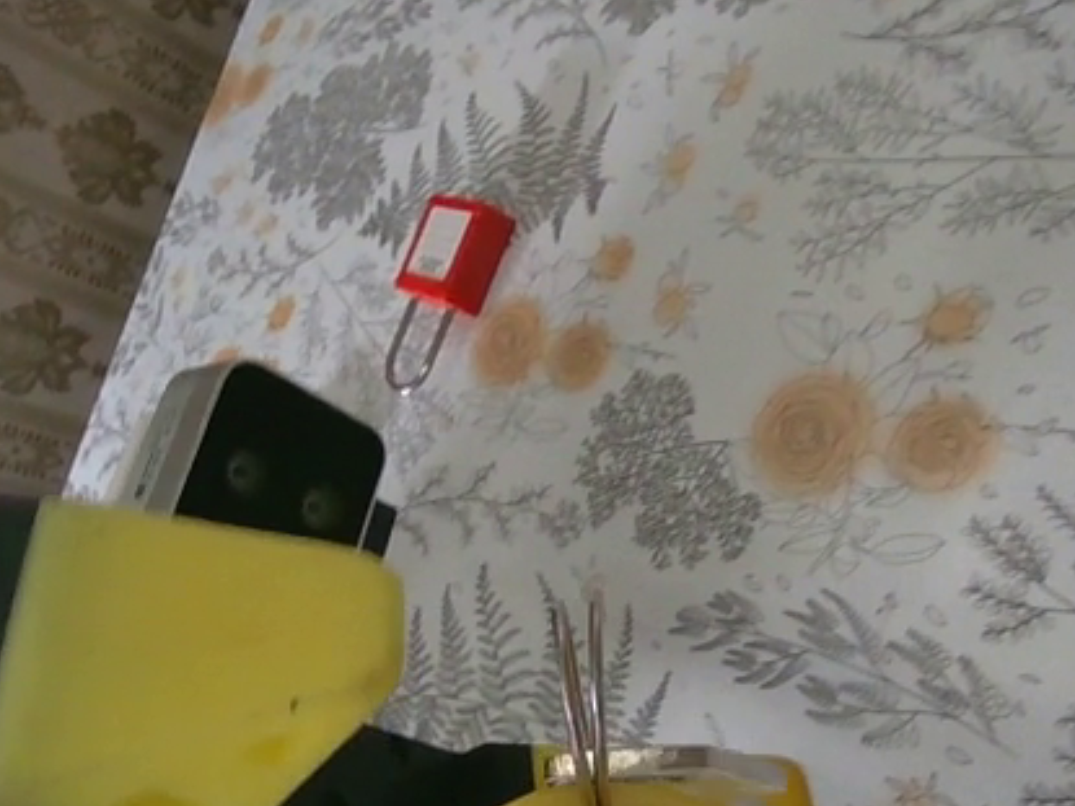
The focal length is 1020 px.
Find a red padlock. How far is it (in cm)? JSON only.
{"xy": [462, 239], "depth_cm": 42.0}
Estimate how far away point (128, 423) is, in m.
0.606
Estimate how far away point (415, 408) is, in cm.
44.0
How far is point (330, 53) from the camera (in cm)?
57.6
